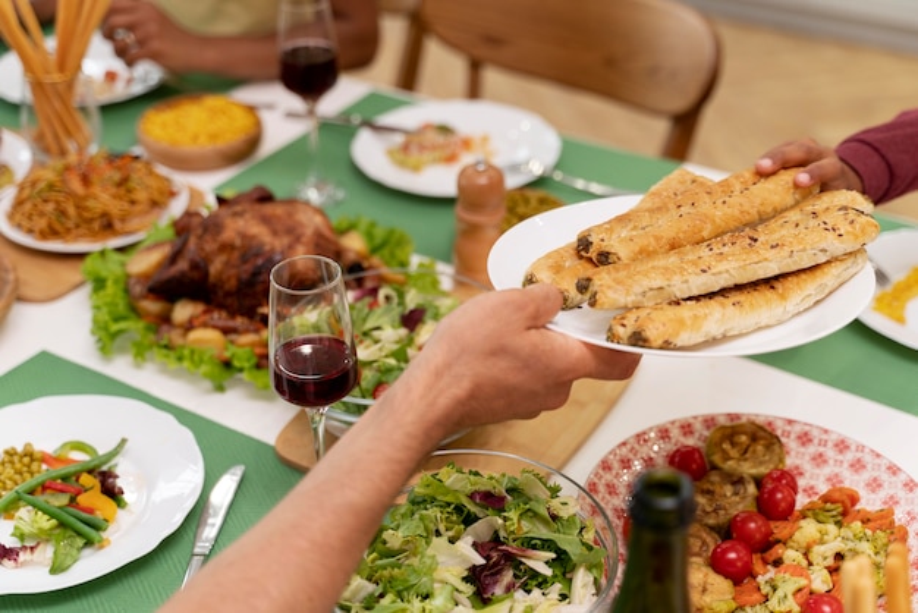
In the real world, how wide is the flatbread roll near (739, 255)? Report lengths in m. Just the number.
0.04

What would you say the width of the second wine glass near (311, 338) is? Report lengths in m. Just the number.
0.06

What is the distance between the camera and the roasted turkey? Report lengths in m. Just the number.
1.47

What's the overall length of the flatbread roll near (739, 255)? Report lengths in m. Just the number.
0.21

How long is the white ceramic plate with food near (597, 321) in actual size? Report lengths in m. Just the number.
0.26

